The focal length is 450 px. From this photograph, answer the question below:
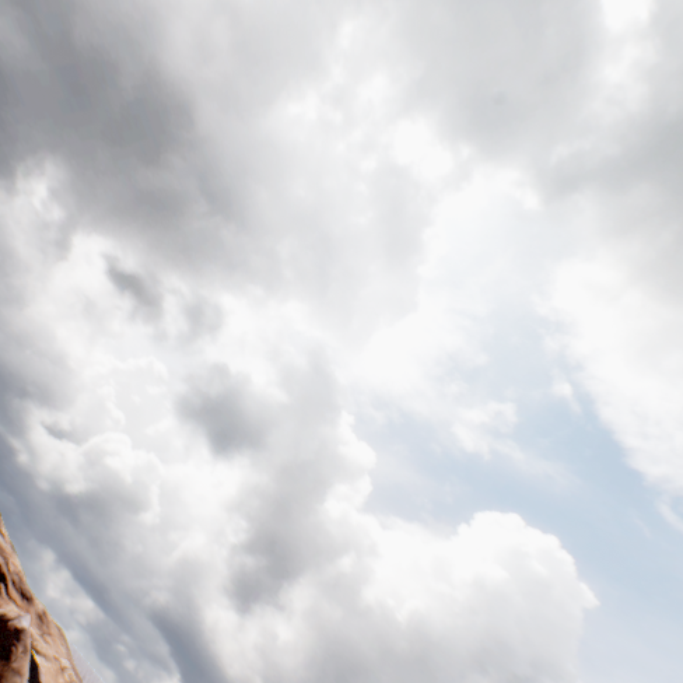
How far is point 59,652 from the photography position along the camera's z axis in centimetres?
5143

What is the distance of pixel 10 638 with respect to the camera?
22.3 meters

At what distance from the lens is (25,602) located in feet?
163

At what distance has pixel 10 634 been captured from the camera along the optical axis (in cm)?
2245

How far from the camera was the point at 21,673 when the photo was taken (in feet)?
72.1
